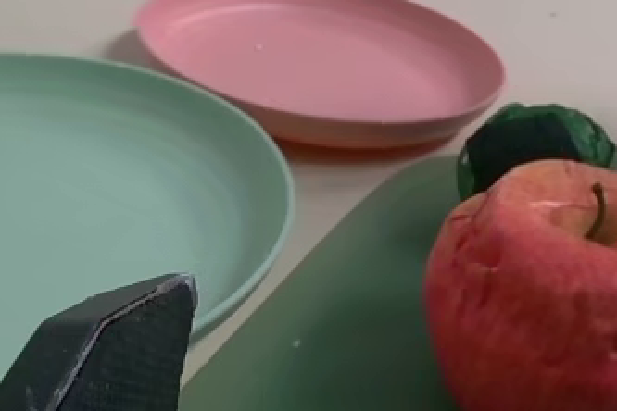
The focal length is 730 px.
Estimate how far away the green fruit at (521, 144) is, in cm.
26.5
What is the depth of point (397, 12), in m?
0.47
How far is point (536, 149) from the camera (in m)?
0.26
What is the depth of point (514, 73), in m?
0.46
